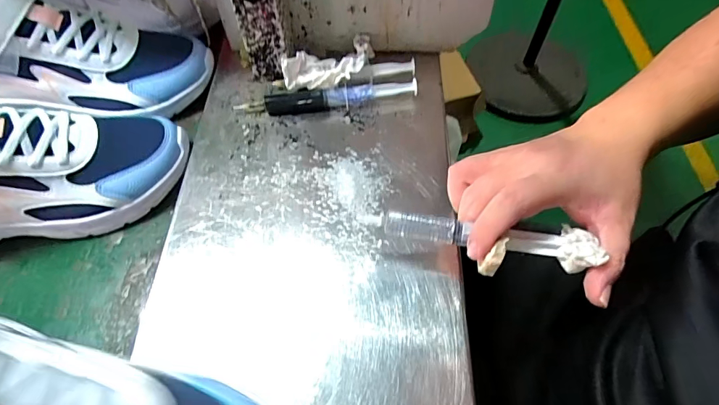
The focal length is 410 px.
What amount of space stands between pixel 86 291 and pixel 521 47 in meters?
1.434

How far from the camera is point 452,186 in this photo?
11.74 inches

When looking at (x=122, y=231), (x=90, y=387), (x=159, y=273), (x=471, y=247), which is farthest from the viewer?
(x=122, y=231)

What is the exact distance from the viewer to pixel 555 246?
0.852ft

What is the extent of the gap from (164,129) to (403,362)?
28.6 centimetres

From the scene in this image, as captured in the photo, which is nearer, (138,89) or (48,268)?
(48,268)

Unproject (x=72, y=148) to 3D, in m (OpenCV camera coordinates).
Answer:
(-0.238, -0.045, 0.336)

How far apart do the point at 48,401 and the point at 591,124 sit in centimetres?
35.4

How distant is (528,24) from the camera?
1.294m

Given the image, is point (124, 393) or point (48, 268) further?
point (48, 268)

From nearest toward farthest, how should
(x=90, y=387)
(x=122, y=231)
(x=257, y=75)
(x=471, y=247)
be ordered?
(x=90, y=387) → (x=471, y=247) → (x=122, y=231) → (x=257, y=75)

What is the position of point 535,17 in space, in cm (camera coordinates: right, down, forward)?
(55.0, -57.8, 127.3)

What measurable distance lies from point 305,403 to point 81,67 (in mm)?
367

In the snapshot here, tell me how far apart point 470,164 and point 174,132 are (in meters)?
0.261

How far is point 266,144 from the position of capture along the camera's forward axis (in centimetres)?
38.0

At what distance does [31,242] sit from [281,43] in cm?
29.2

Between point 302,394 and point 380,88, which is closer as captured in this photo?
point 302,394

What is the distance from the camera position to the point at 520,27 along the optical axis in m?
1.290

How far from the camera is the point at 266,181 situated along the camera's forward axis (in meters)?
0.357

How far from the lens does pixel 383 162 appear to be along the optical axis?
36.5 cm

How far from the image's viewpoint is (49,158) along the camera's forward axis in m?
0.327

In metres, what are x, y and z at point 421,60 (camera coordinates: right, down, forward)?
(0.066, -0.150, 0.431)

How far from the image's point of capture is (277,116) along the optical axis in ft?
1.300
